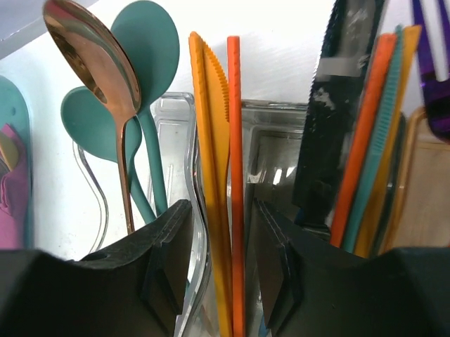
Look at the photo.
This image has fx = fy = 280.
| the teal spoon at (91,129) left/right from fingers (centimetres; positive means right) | -6.9 |
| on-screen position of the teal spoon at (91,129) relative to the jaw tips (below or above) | above |
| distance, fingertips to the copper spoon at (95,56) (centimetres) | 8.9 |
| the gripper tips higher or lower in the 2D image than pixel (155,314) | higher |
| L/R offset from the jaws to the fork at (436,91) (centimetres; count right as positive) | +6.8 |
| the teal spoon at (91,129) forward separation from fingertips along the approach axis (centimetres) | 3.0 |
